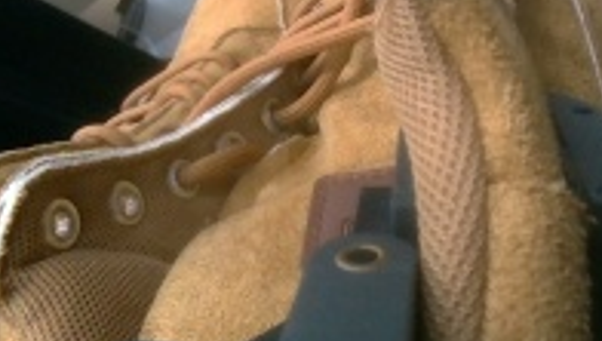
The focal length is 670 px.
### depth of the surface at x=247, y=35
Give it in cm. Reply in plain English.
I'd estimate 24.6 cm.

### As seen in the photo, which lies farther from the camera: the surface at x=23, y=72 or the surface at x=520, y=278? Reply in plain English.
I'd go with the surface at x=23, y=72.

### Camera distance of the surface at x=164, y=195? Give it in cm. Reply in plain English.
I'd say 15.1 cm.

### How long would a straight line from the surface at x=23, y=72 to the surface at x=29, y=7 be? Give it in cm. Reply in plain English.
I'd say 14.8 cm.

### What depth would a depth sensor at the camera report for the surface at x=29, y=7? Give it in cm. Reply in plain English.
That's 124.1 cm.

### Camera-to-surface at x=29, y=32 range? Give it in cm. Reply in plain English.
I'd estimate 128.0 cm.

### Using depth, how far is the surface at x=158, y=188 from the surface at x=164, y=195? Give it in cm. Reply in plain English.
About 0.2 cm.

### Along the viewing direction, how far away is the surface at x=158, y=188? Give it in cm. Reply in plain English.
Roughly 15.0 cm.

